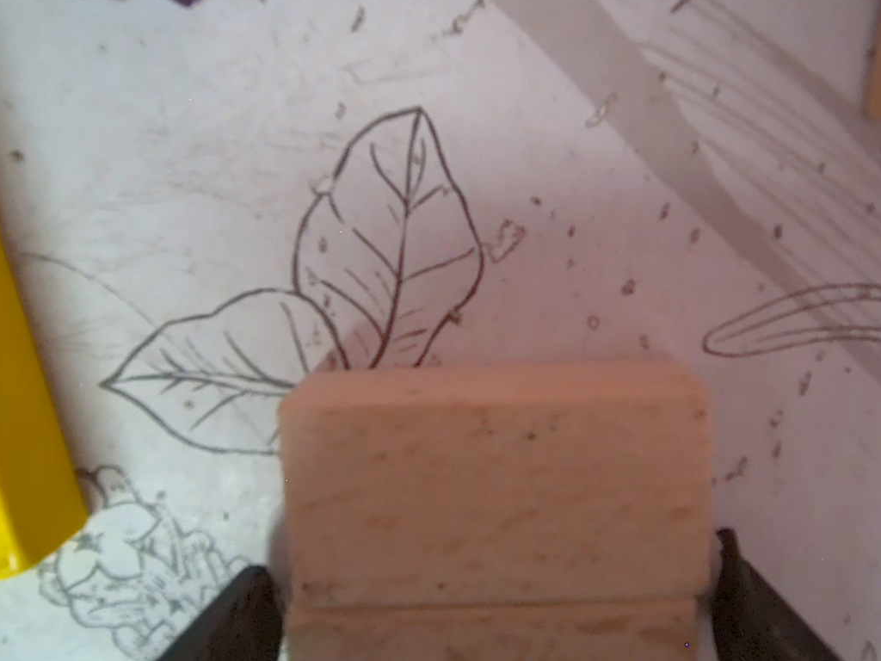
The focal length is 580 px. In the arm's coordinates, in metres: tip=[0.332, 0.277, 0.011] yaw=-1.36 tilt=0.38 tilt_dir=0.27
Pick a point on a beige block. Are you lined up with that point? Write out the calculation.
Beige block: pixel (519, 484)
Spot straight below the gripper: (495, 598)
Error right in the image ≈ 0.003 m
Error up in the image ≈ 0.024 m
Image right, in the arm's axes = (cos(yaw), sin(yaw)) = (cos(-1.36), sin(-1.36)) = (0.209, -0.978)
Image up, in the arm's axes = (-sin(yaw), cos(yaw)) = (0.978, 0.209)
Move = error right × image right + error up × image up = 0.003 × (0.209, -0.978) + 0.024 × (0.978, 0.209) = (0.024, 0.002) m
Goal = tip + move = (0.332, 0.277) + (0.024, 0.002) = (0.356, 0.279) m
Distance to move = √(0.024² + 0.002²) = 0.024 m
Lined up (within 0.02 m)? 0.024 ≥ 0.02, so no
